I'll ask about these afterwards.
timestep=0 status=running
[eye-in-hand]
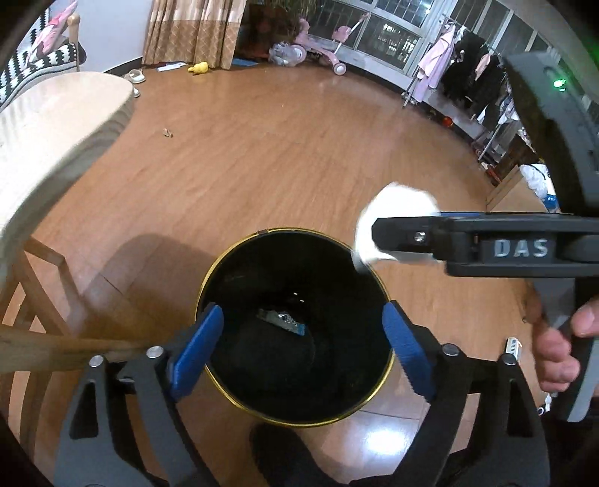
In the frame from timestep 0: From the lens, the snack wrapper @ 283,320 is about 41 cm away.
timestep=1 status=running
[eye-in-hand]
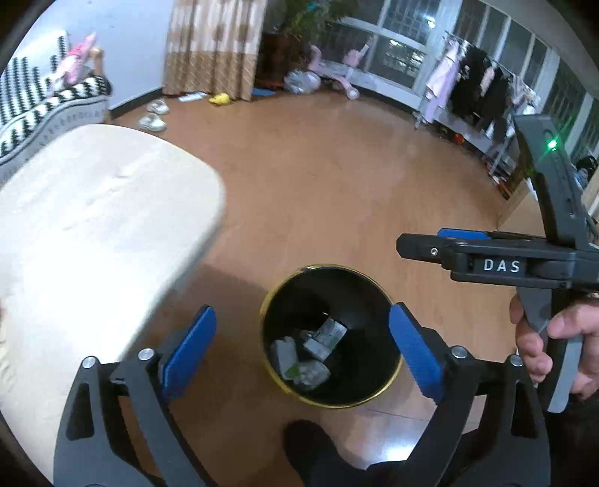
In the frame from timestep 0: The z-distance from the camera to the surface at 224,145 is 75 cm.
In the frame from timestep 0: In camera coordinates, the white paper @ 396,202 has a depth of 14 cm.
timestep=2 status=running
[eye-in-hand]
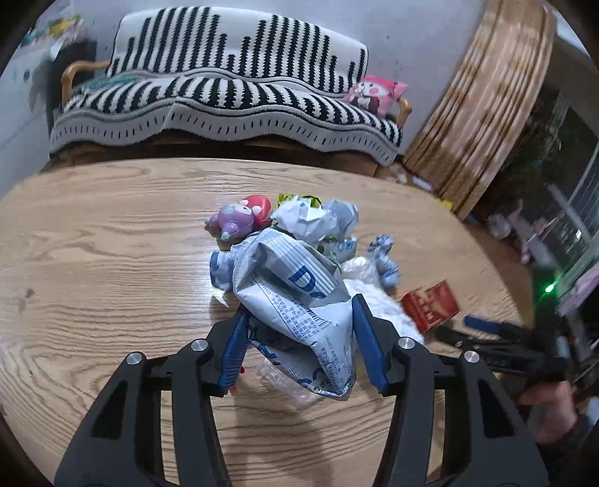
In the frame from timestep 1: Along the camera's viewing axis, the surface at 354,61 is 190 cm out.
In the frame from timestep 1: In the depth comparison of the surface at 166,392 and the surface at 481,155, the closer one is the surface at 166,392.
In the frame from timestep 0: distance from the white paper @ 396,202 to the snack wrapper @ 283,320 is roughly 33 cm
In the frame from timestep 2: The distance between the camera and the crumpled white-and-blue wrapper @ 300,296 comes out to 10 cm.
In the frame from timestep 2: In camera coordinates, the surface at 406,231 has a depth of 40 cm.
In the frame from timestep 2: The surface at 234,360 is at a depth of 8 cm.
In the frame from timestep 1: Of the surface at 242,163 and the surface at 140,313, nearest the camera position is the surface at 140,313.
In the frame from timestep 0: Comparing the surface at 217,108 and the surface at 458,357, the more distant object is the surface at 217,108.
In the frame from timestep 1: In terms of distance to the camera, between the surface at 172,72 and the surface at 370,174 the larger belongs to the surface at 172,72.
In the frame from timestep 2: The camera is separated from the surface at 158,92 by 58 cm.
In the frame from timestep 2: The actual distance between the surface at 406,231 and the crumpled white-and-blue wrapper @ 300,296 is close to 36 cm.
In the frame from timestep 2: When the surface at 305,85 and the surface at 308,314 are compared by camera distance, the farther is the surface at 305,85.
